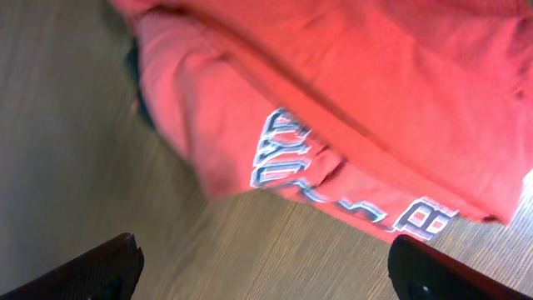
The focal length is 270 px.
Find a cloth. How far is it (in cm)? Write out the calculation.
Location: (404, 87)
Edge pixels: (154, 120), (527, 120)
Span in pixels = 527 − 154 = 373 px
Physical span ≈ 30.9 cm
Distance from the camera = focal length × physical span / span in pixels = 270 × 30.9 / 373 = 22.4 cm
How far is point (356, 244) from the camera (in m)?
0.269
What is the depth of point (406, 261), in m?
0.085
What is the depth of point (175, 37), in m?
0.218
